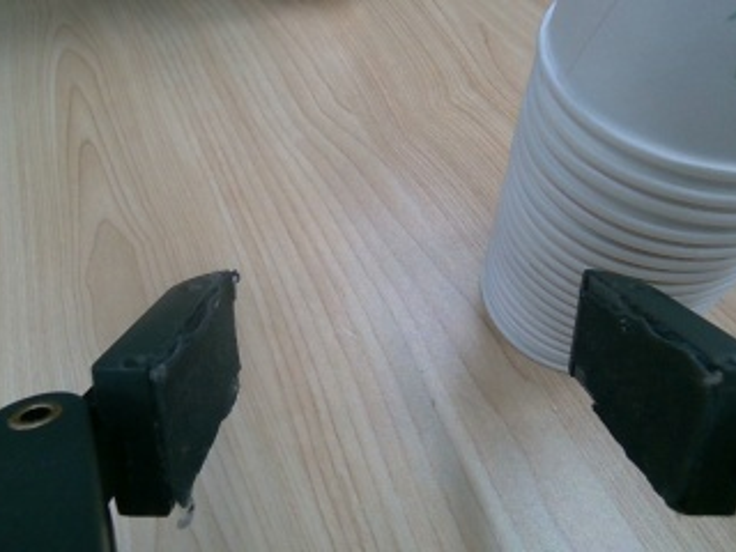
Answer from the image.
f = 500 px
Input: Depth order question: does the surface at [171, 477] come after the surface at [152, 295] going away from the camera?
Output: Nope
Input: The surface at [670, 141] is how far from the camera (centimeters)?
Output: 9.2
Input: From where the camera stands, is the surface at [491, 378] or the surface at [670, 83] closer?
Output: surface at [670, 83]
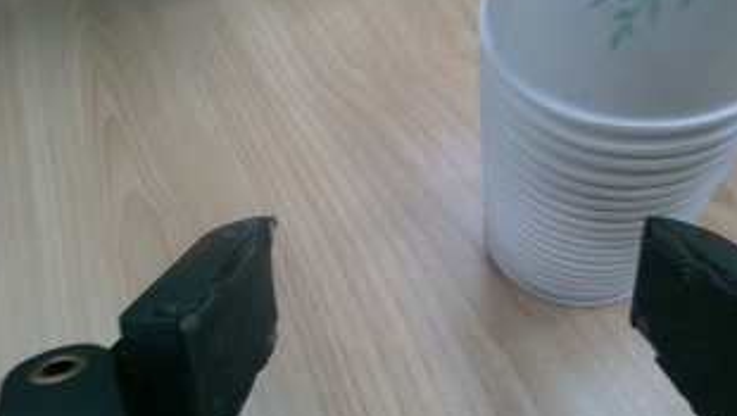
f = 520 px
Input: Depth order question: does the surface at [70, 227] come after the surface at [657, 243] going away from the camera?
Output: Yep
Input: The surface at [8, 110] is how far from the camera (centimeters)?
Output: 31.1
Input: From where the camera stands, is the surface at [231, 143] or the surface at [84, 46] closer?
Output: surface at [231, 143]
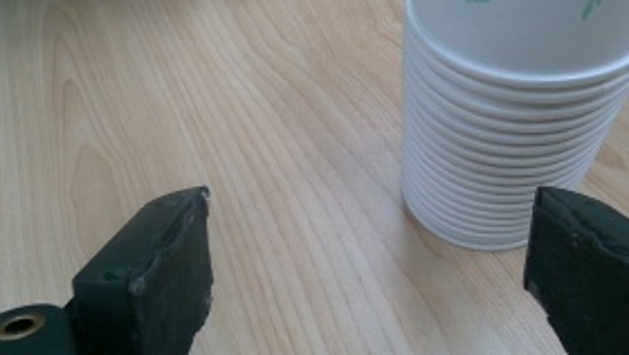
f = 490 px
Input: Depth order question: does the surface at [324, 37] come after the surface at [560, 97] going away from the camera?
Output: Yep
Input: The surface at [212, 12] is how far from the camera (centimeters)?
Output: 31.9
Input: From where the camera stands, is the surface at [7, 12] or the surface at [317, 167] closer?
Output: surface at [317, 167]
